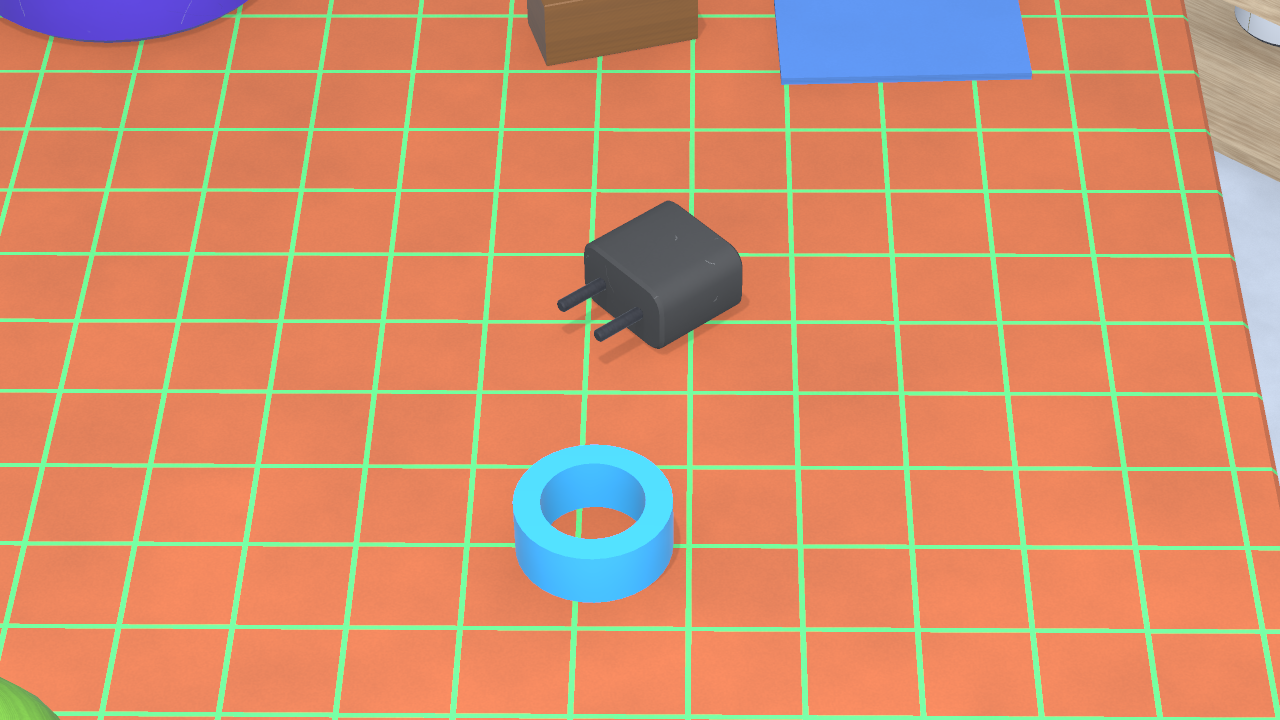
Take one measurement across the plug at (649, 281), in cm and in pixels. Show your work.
Physical size: about 4.2 cm
Edges: (618, 227), (680, 336)
Apparent size = sqrt((680 - 618)^2 + (336 - 227)^2) = 125 px
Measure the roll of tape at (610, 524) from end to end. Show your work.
Physical size: about 4.7 cm
Edges: (514, 524), (672, 524)
Apparent size = 672 - 514 = 158 px
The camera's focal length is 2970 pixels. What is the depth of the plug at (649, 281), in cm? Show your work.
Depth = focal length * physical size / apparent size = 2970 * 4.2 / 125 = 99.8 cm
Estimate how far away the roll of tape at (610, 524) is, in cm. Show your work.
Depth = focal length * physical size / apparent size = 2970 * 4.7 / 158 = 88.3 cm
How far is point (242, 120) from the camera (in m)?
1.07
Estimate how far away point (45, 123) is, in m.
1.07
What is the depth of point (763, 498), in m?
0.92
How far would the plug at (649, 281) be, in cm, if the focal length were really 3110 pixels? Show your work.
Depth = focal length * physical size / apparent size = 3110 * 4.2 / 125 = 104.5 cm
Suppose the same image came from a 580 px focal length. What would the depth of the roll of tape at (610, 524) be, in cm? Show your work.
Depth = focal length * physical size / apparent size = 580 * 4.7 / 158 = 17.3 cm
